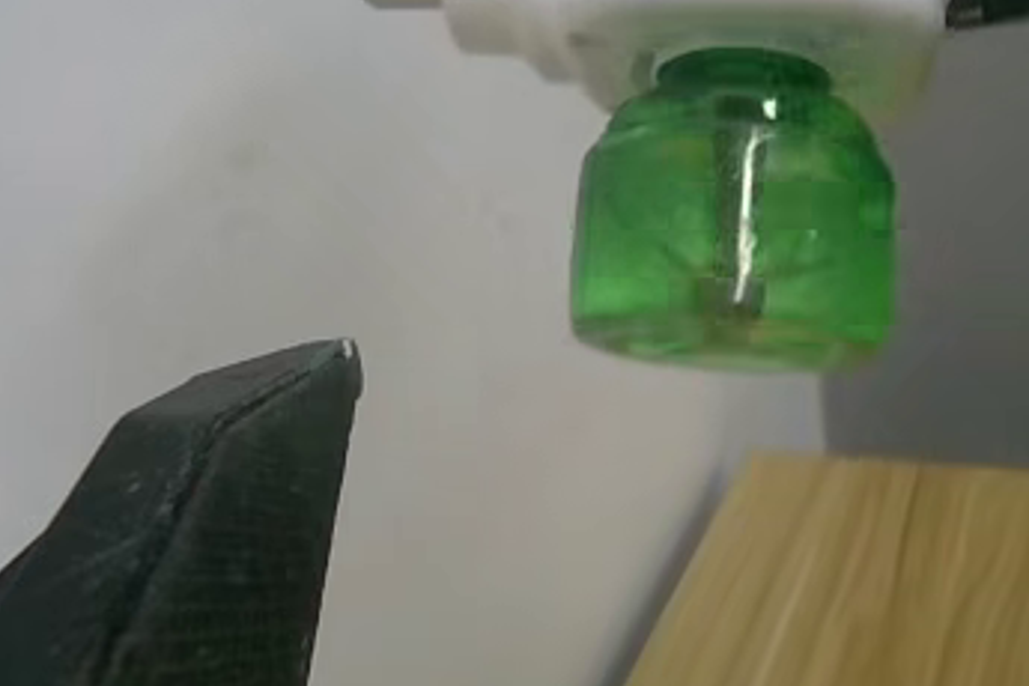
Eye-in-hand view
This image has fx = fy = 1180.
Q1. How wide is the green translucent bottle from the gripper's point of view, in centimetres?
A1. The green translucent bottle is approximately 4 centimetres in width.

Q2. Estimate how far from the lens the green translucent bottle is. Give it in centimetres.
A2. The green translucent bottle appears at a camera distance of 13 centimetres.

